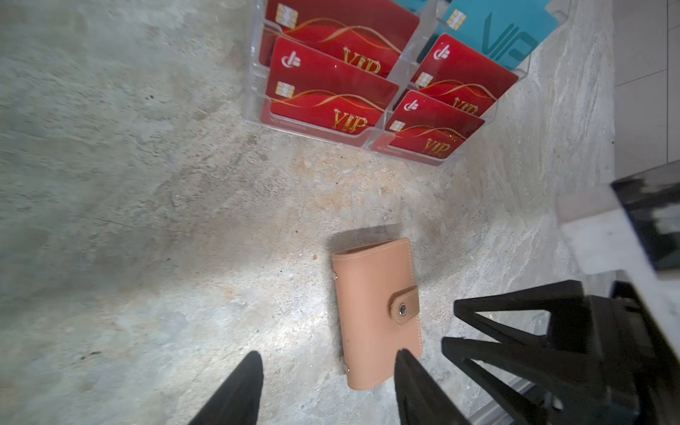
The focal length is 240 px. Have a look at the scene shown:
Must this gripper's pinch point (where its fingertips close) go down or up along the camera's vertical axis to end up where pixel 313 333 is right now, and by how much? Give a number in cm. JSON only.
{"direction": "down", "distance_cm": 3.1}

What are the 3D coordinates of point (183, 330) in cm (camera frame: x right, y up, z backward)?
(-9.5, -6.4, -15.6)

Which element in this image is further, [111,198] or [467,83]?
[467,83]

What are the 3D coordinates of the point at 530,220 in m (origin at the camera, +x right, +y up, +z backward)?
(0.281, 0.008, -0.328)

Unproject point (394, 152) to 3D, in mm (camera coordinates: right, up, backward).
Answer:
(60, 64, -217)

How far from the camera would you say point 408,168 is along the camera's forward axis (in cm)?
23.4

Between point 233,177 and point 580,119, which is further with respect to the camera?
point 580,119

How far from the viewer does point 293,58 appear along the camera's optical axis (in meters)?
0.139

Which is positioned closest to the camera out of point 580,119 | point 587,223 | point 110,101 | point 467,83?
point 587,223

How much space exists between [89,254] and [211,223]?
0.065 meters

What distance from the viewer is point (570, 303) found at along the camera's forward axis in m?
0.151

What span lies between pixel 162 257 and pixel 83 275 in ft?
0.127

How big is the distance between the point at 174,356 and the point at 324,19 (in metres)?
0.214

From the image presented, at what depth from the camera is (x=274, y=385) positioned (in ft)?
0.599

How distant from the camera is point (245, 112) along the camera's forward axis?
17.0 cm

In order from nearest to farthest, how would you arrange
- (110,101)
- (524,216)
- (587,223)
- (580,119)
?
(587,223)
(110,101)
(524,216)
(580,119)

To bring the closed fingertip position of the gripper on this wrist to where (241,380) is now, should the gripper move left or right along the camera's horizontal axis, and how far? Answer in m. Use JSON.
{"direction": "left", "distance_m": 0.027}

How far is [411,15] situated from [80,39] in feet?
0.615

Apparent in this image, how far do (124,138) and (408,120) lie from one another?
19.5 centimetres

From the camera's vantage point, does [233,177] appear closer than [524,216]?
Yes

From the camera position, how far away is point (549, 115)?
341mm

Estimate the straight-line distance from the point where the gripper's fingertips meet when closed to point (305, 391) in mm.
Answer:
126

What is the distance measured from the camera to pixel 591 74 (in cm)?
39.1

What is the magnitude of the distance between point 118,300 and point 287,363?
0.393 ft

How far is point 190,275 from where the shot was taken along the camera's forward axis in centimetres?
15.8

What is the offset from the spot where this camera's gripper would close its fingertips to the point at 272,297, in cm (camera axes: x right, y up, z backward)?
(-4.1, 0.0, -8.6)

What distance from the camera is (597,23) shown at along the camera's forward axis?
391 millimetres
